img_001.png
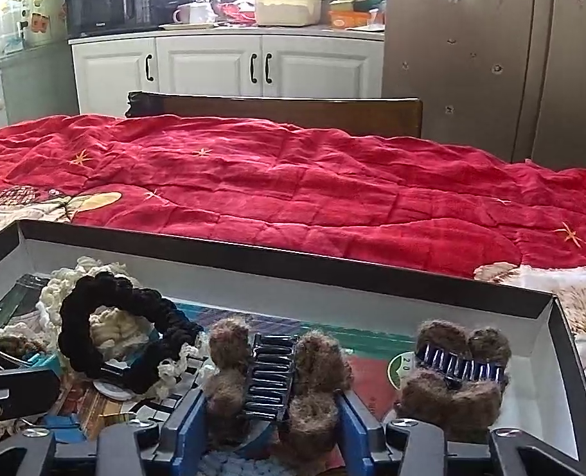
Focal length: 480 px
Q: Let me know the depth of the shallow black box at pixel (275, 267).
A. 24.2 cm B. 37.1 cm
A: A
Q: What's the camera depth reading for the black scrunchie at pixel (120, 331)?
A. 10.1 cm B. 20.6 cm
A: B
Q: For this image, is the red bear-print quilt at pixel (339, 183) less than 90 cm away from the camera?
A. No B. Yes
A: B
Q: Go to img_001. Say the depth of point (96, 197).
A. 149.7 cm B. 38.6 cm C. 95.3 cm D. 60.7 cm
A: B
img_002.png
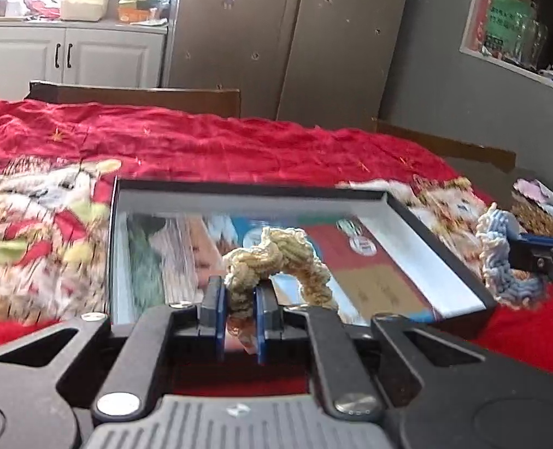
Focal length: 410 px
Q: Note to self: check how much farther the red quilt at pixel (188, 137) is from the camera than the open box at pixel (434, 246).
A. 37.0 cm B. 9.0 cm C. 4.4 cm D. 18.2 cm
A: D
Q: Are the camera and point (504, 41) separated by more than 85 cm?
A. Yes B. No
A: A
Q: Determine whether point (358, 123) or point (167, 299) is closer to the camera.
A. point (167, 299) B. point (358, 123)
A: A
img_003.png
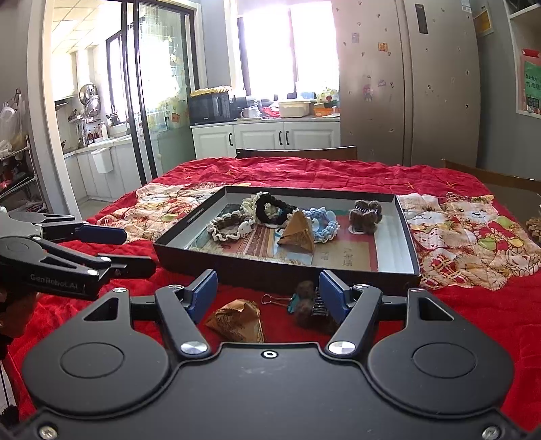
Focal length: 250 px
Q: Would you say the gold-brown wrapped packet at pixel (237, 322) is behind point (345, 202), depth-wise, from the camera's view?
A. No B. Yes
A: A
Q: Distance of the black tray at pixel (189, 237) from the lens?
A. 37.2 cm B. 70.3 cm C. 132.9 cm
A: A
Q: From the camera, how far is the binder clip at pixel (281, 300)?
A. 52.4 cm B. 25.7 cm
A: B
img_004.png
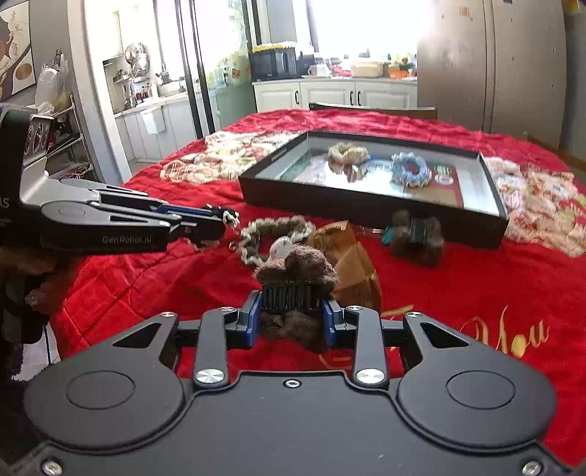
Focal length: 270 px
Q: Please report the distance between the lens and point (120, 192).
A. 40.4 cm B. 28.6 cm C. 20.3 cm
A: C
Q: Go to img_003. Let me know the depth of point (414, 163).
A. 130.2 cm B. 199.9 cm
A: A
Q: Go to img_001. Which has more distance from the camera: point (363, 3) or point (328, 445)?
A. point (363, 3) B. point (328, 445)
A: A
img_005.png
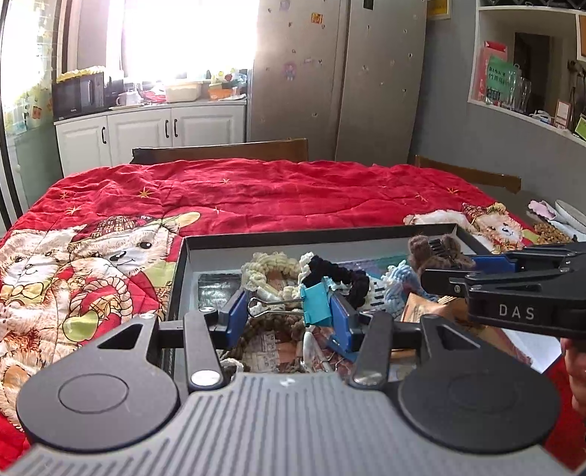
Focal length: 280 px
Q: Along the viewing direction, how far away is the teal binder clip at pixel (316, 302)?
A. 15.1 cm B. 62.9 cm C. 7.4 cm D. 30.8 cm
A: A
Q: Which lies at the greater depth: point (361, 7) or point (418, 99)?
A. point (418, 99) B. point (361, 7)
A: A
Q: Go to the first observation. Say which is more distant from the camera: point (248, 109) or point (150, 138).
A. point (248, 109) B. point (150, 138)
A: A
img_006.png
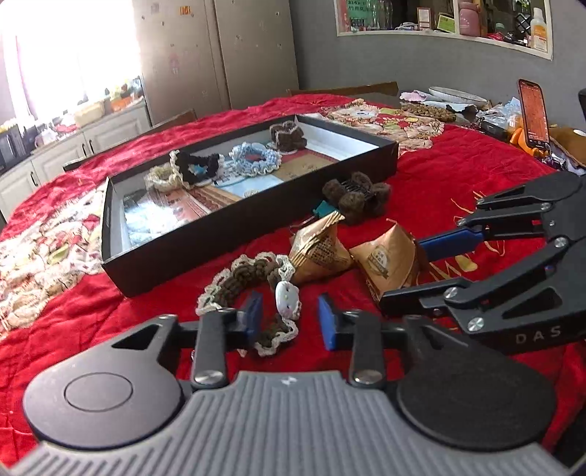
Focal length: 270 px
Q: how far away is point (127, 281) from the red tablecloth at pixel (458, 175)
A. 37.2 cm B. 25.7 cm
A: A
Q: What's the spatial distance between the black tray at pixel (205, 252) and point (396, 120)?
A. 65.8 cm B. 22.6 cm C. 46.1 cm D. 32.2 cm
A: C
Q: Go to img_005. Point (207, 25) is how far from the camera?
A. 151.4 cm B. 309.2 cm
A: A
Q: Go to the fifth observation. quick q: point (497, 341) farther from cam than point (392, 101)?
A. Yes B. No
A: B
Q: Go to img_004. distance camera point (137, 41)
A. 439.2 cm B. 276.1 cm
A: B
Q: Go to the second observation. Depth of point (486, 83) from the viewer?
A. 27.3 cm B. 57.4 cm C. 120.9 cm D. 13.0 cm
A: C
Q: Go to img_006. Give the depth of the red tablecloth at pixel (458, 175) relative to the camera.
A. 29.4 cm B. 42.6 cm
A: A
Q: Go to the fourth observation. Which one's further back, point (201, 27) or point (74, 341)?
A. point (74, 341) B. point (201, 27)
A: B
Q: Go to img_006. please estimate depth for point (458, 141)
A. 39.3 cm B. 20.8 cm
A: A
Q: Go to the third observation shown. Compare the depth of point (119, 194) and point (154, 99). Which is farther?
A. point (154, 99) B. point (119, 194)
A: B
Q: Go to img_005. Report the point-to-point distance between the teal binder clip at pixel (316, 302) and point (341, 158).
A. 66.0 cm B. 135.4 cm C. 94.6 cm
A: B
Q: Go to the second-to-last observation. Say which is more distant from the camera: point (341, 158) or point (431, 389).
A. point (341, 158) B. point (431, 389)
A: A
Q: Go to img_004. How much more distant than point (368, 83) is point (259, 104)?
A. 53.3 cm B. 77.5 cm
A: A
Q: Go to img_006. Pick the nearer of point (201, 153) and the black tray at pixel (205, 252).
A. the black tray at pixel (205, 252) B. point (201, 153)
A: A
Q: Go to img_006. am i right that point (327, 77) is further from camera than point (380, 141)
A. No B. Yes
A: B
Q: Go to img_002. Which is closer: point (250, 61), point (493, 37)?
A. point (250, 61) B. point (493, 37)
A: B
